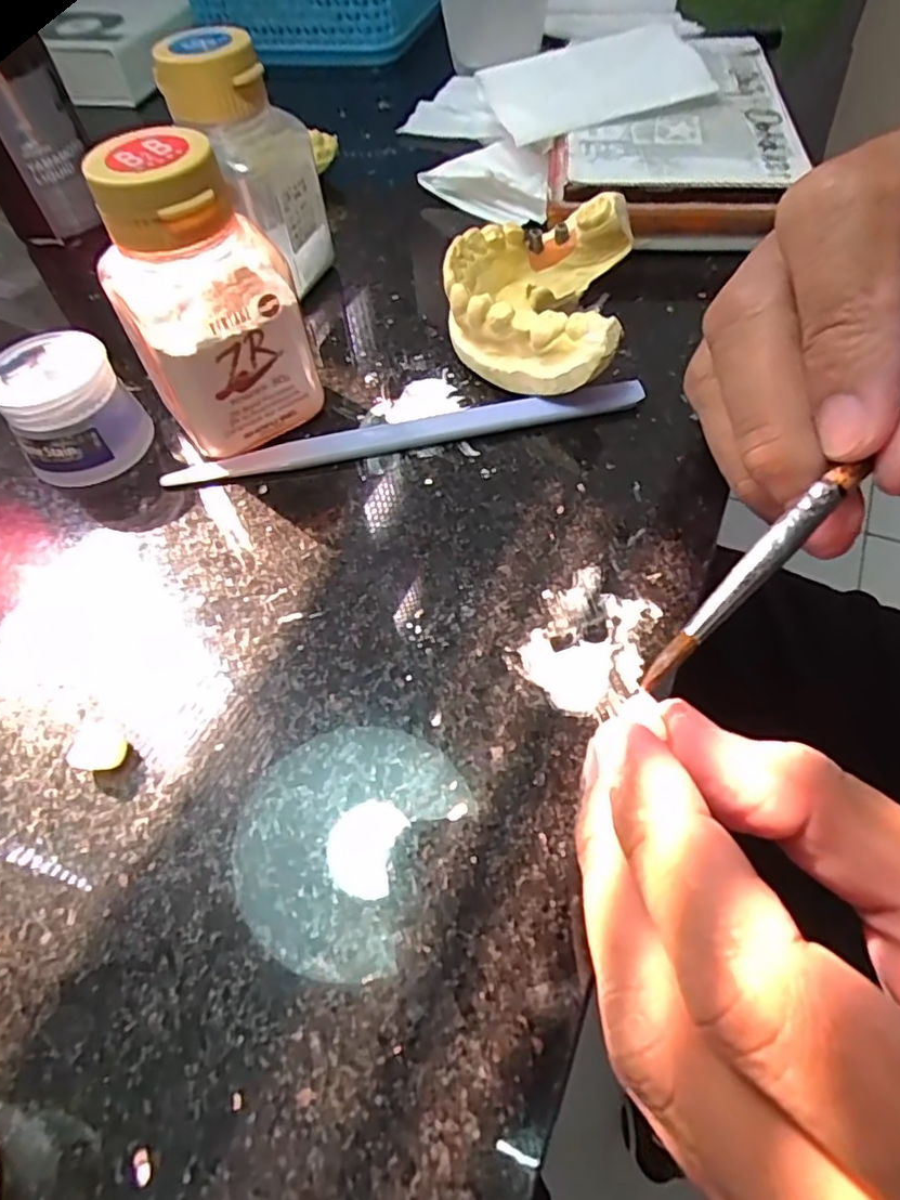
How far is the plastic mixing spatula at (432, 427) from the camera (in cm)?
18.8
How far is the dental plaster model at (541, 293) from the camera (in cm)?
19.7
